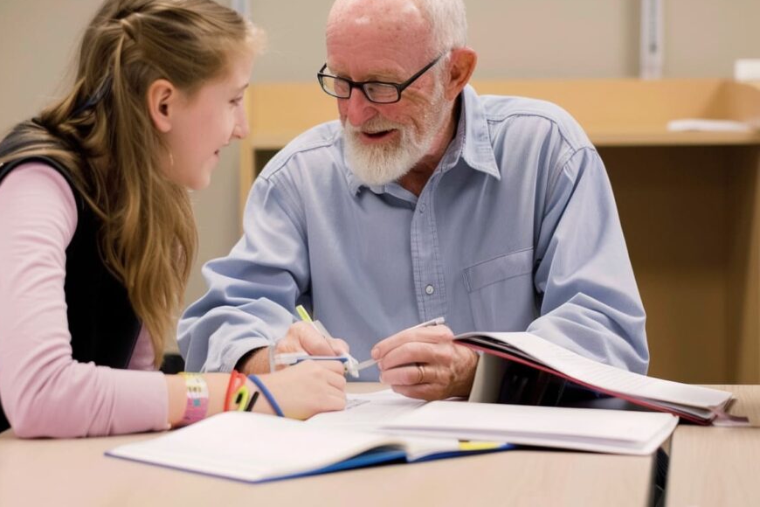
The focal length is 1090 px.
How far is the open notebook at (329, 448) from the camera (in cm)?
102.8
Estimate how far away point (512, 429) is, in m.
1.13
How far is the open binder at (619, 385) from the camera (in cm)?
125.1
